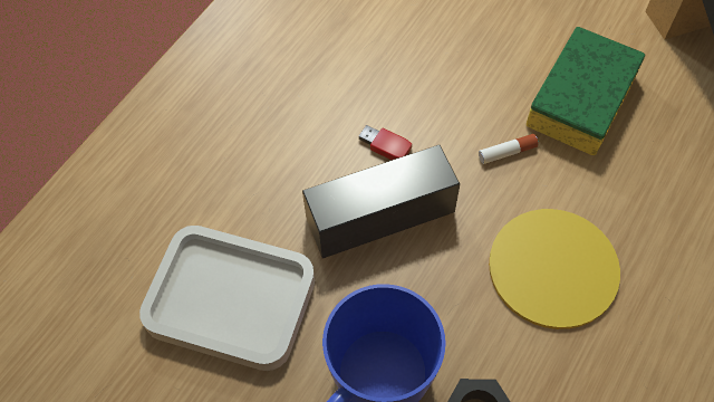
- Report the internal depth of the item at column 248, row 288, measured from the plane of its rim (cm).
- About 0.8 cm.
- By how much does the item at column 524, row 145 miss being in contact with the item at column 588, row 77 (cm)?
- About 0.7 cm.
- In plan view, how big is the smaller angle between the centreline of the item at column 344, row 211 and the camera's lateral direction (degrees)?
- About 21°.
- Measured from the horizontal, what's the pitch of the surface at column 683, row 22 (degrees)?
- About 90°.
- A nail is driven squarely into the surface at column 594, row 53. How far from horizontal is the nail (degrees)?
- About 90°.
